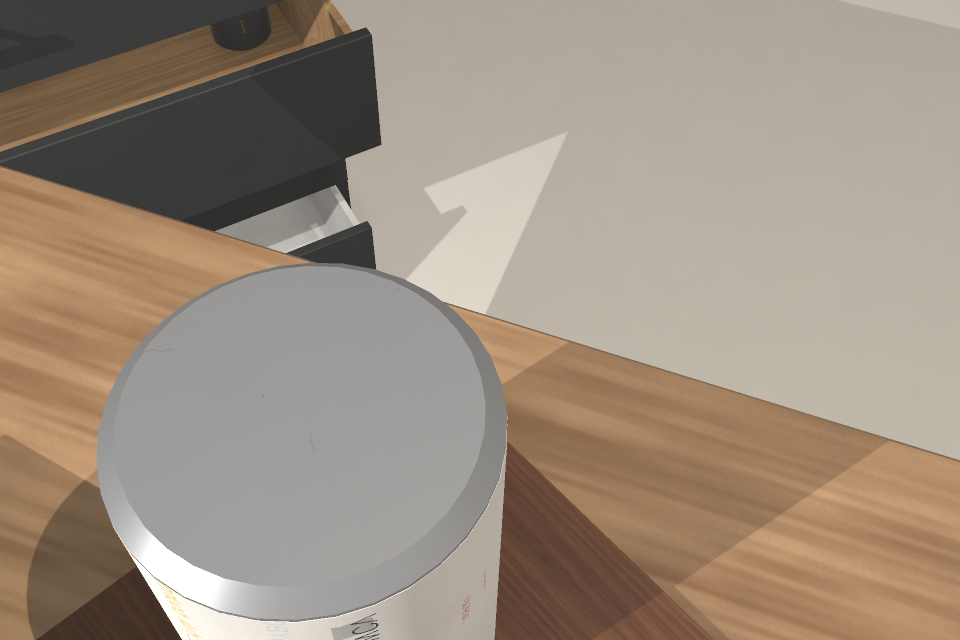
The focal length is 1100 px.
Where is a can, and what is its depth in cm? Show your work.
Pixel: (311, 461)
Edge pixels: (97, 451), (506, 451)
Size in pixels = 506 - 97 = 409 px
Real size ≈ 7.2 cm
Distance from the camera = focal length · real size / size in pixels = 1100 · 7.2 / 409 = 19.4 cm
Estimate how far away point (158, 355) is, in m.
0.204
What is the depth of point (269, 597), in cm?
17.8
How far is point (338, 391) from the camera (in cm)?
19.9
